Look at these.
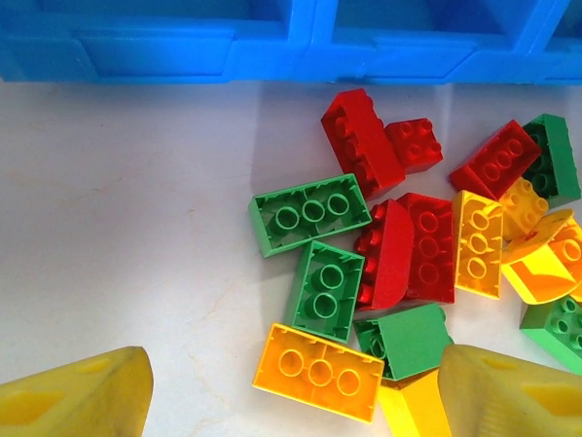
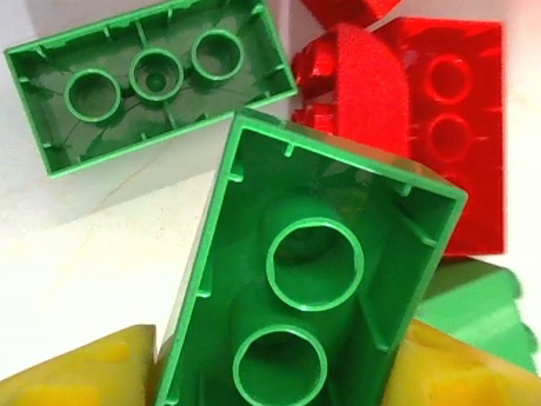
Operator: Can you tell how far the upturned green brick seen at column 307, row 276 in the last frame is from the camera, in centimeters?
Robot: 8.3
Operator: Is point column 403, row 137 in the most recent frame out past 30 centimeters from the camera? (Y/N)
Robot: N
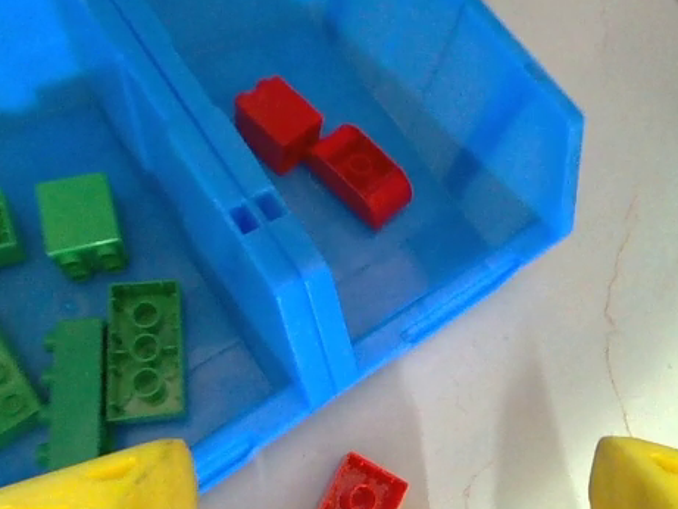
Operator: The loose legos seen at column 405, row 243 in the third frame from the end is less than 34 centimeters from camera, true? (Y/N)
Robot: Y
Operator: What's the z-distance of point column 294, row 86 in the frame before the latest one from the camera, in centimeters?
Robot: 13.5
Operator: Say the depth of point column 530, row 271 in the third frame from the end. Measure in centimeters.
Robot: 23.3
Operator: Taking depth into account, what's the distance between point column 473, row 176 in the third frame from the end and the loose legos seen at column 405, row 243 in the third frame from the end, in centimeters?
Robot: 8.0
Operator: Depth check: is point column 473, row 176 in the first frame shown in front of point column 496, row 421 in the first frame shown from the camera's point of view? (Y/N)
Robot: N
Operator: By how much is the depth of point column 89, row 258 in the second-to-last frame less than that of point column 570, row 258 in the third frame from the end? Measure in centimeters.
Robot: 8.1
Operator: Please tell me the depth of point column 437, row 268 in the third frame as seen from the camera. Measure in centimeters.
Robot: 33.5
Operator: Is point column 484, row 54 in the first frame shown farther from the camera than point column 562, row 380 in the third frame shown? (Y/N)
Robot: N
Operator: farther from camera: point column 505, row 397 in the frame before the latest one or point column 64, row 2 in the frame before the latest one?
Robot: point column 64, row 2 in the frame before the latest one
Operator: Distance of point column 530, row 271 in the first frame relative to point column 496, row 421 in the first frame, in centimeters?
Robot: 19.7
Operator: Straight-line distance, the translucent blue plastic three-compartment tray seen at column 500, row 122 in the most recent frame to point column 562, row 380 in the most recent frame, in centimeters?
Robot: 15.0
